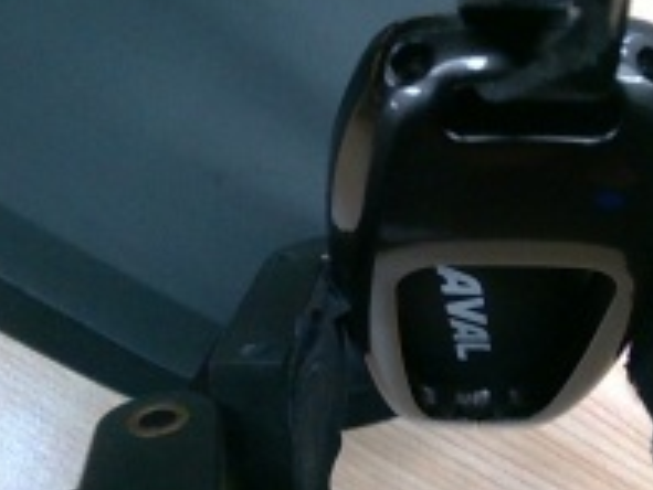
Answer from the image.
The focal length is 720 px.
1. Report the depth value at the surface at (571, 134). [centimeters]
Approximately 6.9 cm.
2. Next, the distance between the surface at (435, 8) and the surface at (608, 395). [centimeters]
Approximately 11.3 cm.
3. Let me know whether the surface at (137, 120) is farther from the camera than 30 cm. (Y/N)
N.
4. Report the depth value at the surface at (359, 471). [centimeters]
Approximately 19.0 cm.
5. distance camera the surface at (220, 84)
[centimeters]
Approximately 19.2 cm.
6. Does the camera see the surface at (601, 193) from a shorter distance than the surface at (608, 395)? (Y/N)
Y.
7. Estimate depth: the surface at (435, 8). [centimeters]
Approximately 18.7 cm.
